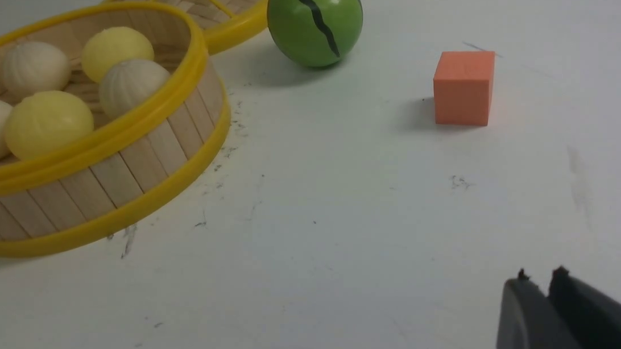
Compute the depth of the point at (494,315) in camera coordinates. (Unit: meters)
0.230 meters.
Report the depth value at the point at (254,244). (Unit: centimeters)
29.7 centimeters.
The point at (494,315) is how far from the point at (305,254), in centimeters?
10.4 centimeters.
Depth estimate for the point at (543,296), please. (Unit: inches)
3.8 inches.
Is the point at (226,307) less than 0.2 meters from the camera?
No.
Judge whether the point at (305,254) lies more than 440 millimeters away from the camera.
No.
